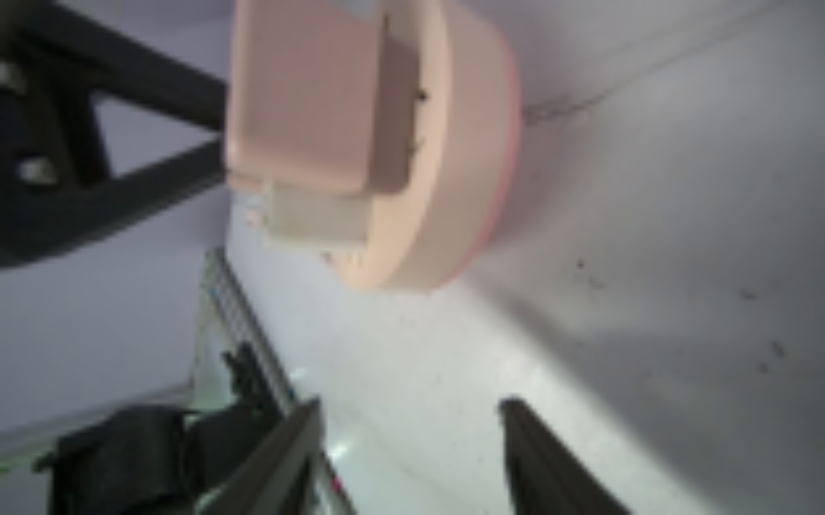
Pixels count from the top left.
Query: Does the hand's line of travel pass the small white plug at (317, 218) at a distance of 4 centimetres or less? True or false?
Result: False.
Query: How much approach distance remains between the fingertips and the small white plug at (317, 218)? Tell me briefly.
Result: Around 3.0 centimetres to go.
